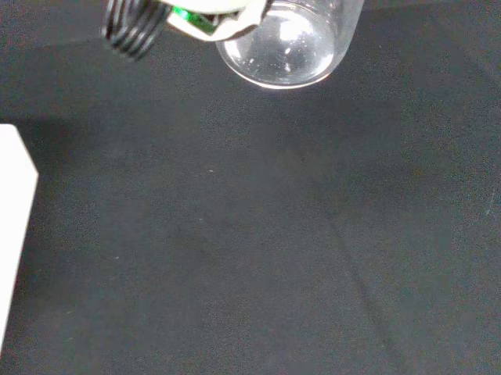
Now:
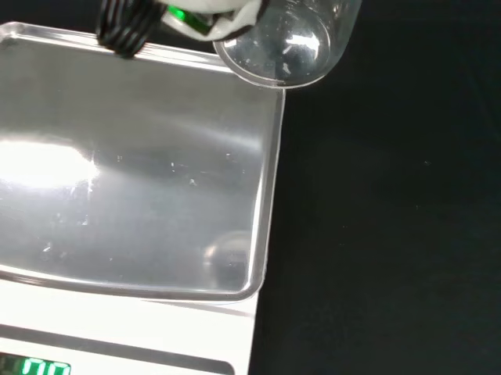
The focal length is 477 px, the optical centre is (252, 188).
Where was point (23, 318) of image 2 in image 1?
out of view
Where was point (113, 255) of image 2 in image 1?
out of view
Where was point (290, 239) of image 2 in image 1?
[51, 286]
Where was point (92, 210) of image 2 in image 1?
out of view
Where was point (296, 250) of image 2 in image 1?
[57, 297]
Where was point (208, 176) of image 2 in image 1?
out of view
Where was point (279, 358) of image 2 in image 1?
out of view
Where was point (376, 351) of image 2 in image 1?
out of view
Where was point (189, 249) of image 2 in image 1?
out of view
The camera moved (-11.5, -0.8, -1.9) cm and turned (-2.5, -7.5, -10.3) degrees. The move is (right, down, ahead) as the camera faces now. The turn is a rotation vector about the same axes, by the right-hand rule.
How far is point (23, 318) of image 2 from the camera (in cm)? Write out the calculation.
In image 1: out of view, so can't triangulate
Depth ~ 22.9 cm
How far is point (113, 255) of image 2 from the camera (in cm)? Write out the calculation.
In image 1: out of view, so can't triangulate
Depth ~ 23.5 cm
